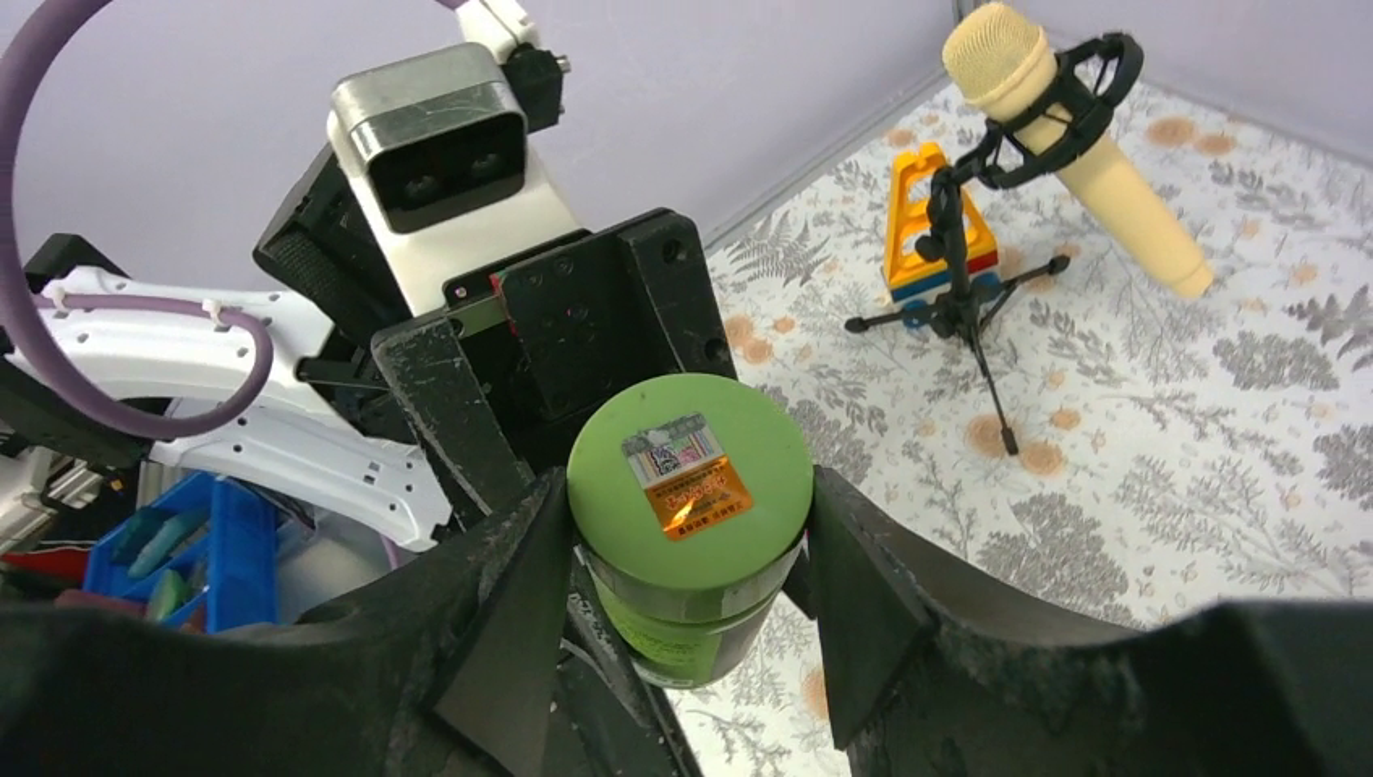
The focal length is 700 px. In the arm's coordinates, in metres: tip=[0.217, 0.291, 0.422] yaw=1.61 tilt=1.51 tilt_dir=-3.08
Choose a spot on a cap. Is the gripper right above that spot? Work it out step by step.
Cap: pixel (688, 470)
Going straight down, the gripper lands at: (689, 482)
Error right in the picture ≈ 0.004 m
Error up in the picture ≈ -0.003 m
Picture right, in the arm's axes = (cos(yaw), sin(yaw)) = (cos(1.61), sin(1.61)) = (-0.039, 0.999)
Picture up, in the arm's axes = (-sin(yaw), cos(yaw)) = (-0.999, -0.039)
Move = error right × picture right + error up × picture up = 0.004 × (-0.039, 0.999) + (-0.003) × (-0.999, -0.039) = (0.003, 0.004) m
New position = tip + move = (0.217, 0.291) + (0.003, 0.004) = (0.220, 0.295) m
Length of the move = √(0.003² + 0.004²) = 0.005 m
Lined up (within 0.02 m)? 0.005 < 0.02, so yes
